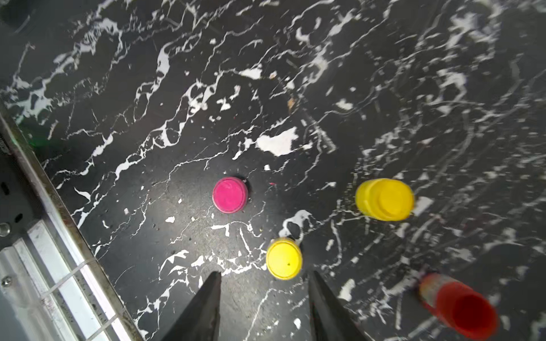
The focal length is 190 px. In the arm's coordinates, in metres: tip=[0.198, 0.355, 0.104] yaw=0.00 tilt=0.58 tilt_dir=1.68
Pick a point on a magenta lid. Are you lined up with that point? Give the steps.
Magenta lid: pixel (230, 192)
Where the gripper would land: (272, 243)
Gap right in the picture ≈ -0.040 m
Gap up in the picture ≈ 0.042 m
Picture right, in the arm's axes = (cos(yaw), sin(yaw)) = (cos(0.00), sin(0.00)) = (1.000, 0.000)
Picture up, in the arm's axes = (-sin(yaw), cos(yaw)) = (0.000, 1.000)
Move = gap right × picture right + gap up × picture up = -0.040 × (1.000, 0.000) + 0.042 × (0.000, 1.000) = (-0.040, 0.042) m
New position = tip + move = (0.198, 0.355) + (-0.040, 0.042) = (0.158, 0.397) m
Distance to move = √((-0.040)² + 0.042²) = 0.058 m
Lined up (within 0.02 m)? 0.058 ≥ 0.02, so no
